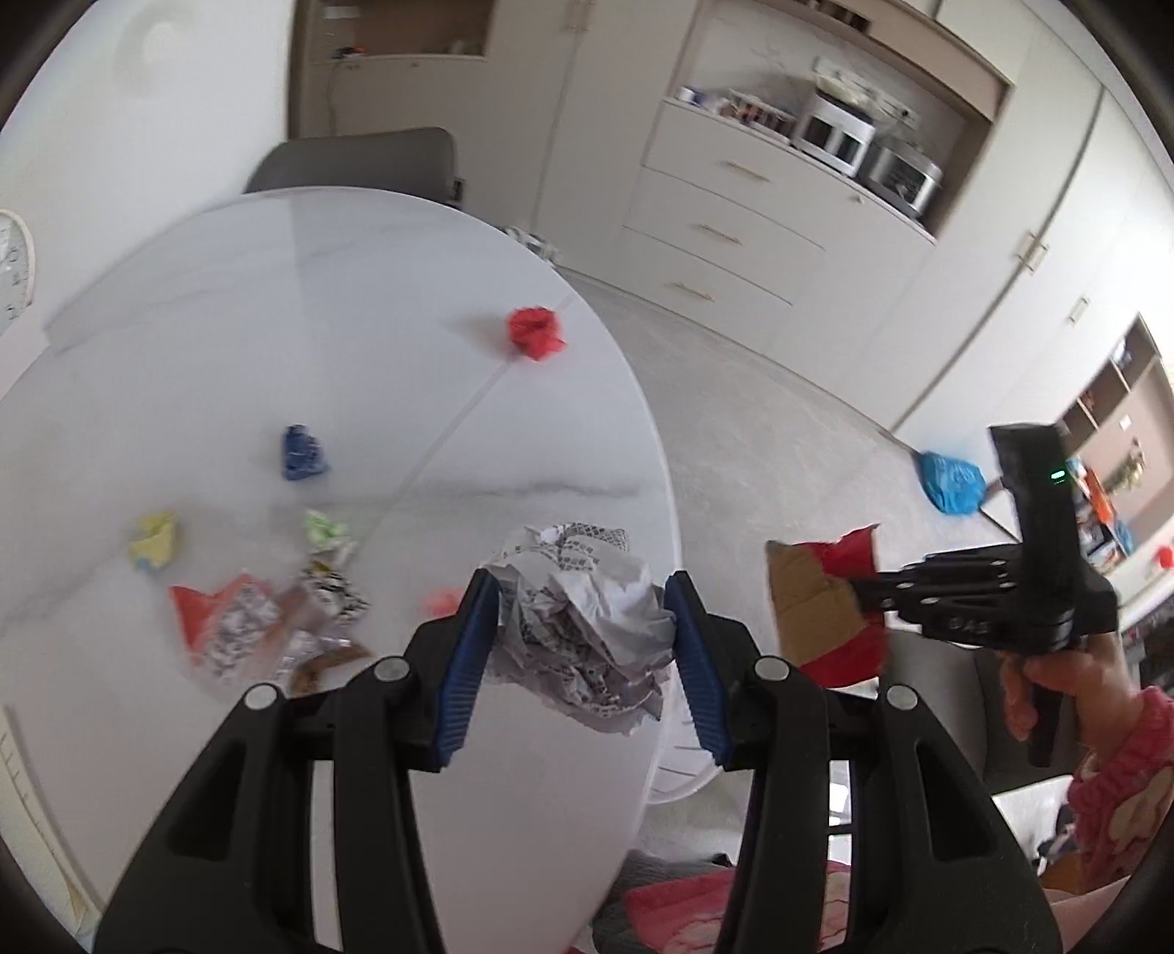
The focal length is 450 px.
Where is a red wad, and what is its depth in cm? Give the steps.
Location: (536, 333)
Opposite edges: (508, 341), (561, 326)
Size in the image = √((561 - 508)² + (341 - 326)²) = 55 px
Real size ≈ 5.2 cm
Depth = focal length × real size / size in the image = 450 × 5.2 / 55 = 42.5 cm
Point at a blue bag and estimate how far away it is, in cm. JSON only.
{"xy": [950, 480], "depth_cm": 165.0}
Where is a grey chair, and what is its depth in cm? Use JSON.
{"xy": [360, 161], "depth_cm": 65.1}
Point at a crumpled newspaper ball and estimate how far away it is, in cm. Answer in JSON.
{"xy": [582, 635], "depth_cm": 10.6}
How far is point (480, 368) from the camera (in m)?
0.406
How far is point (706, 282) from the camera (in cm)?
174.4
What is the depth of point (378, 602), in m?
0.263
